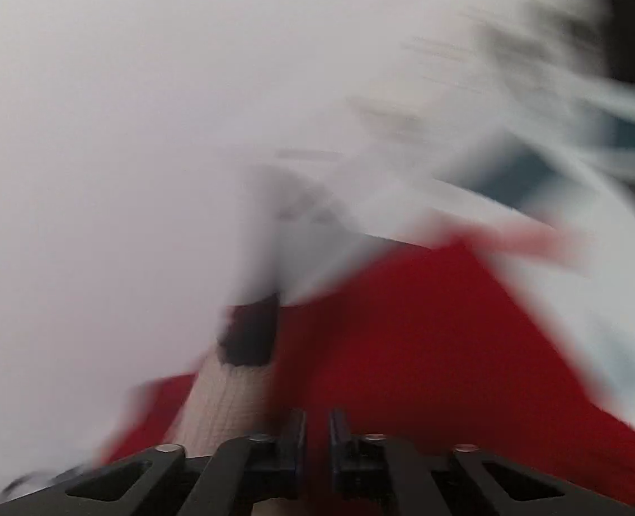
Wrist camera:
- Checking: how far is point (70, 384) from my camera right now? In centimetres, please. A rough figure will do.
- The camera is separated from point (70, 384) by 39 centimetres.
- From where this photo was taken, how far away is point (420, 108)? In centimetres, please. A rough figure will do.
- Point (420, 108) sits 39 centimetres from the camera.
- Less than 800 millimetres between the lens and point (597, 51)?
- Yes.
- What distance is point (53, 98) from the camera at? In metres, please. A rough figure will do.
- Measured from the camera, point (53, 98) is 0.30 metres away.
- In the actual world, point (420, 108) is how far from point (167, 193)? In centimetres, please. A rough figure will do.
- The distance from point (420, 108) to point (167, 193) is 25 centimetres.
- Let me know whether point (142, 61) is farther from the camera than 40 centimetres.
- No.
